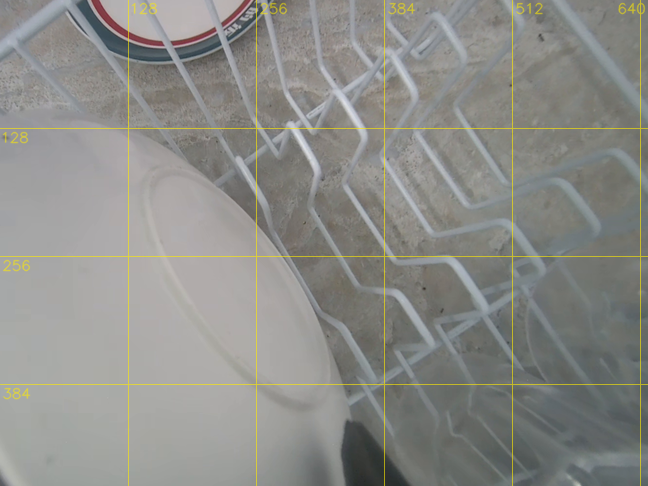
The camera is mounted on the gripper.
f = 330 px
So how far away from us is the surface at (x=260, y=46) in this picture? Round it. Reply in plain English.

I'd say 23 centimetres.

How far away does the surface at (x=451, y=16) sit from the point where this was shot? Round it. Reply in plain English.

Roughly 25 centimetres.

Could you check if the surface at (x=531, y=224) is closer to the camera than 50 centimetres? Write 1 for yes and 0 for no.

1

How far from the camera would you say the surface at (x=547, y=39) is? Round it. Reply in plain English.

About 26 centimetres.

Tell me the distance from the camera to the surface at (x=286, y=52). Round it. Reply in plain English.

24 centimetres, roughly.

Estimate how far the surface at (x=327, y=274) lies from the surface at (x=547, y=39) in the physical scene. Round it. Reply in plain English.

Straight line: 21 centimetres.

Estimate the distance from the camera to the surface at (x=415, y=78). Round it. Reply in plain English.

It's 24 centimetres away.

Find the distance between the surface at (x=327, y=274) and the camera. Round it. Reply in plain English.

The camera is 22 centimetres from the surface at (x=327, y=274).

